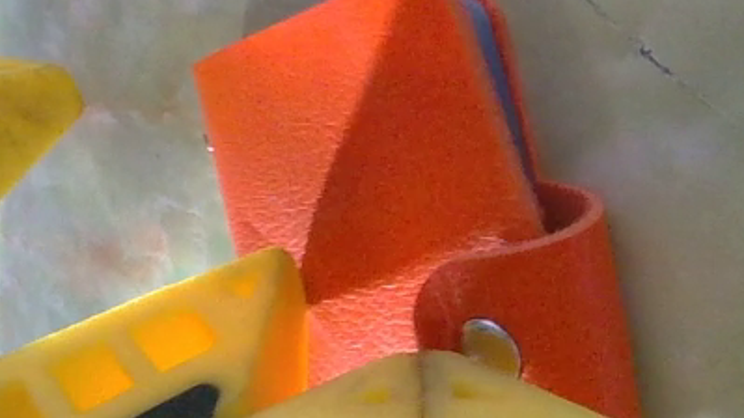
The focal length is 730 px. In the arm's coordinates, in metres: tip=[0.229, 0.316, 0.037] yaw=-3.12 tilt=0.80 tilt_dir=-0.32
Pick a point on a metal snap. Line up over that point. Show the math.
Metal snap: pixel (491, 346)
Spot straight below the gripper: (531, 322)
Offset right in the picture ≈ 0.006 m (measured parallel to the ground, though from here the point appears left of the landing spot)
Offset up in the picture ≈ 0.006 m (measured parallel to the ground, though from here the point appears below the landing spot)
Picture right, in the arm's axes = (cos(yaw), sin(yaw)) = (cos(-3.12), sin(-3.12)) = (-1.000, -0.022)
Picture up, in the arm's axes = (-sin(yaw), cos(yaw)) = (0.022, -1.000)
Move = offset right · picture right + offset up · picture up = 0.006 · (-1.000, -0.022) + 0.006 · (0.022, -1.000) = (-0.006, -0.006) m
Goal = tip + move = (0.229, 0.316) + (-0.006, -0.006) = (0.223, 0.310) m
Length of the move = √((-0.006)² + (-0.006)²) = 0.008 m
Lined up before moving (within 0.02 m)? 0.008 < 0.02, so yes
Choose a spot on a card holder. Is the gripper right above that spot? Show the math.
Card holder: pixel (368, 163)
Spot straight below the gripper: (531, 322)
Offset right in the picture ≈ -0.020 m
Offset up in the picture ≈ 0.024 m
Picture right, in the arm's axes = (cos(yaw), sin(yaw)) = (cos(-3.12), sin(-3.12)) = (-1.000, -0.022)
Picture up, in the arm's axes = (-sin(yaw), cos(yaw)) = (0.022, -1.000)
Move = offset right · picture right + offset up · picture up = -0.020 · (-1.000, -0.022) + 0.024 · (0.022, -1.000) = (0.021, -0.024) m
Goal = tip + move = (0.229, 0.316) + (0.021, -0.024) = (0.250, 0.292) m
Length of the move = √(0.021² + (-0.024)²) = 0.032 m
Lined up (within 0.02 m)? 0.032 ≥ 0.02, so no
